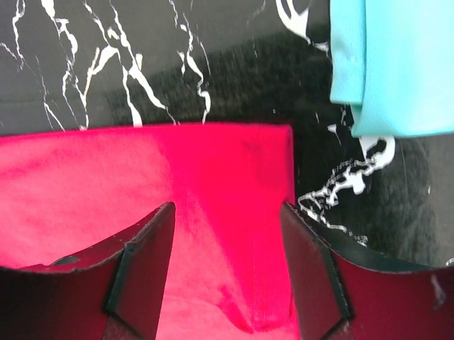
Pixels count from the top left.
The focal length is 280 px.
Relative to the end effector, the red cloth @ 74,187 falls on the left.
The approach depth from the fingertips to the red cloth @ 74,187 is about 35mm.
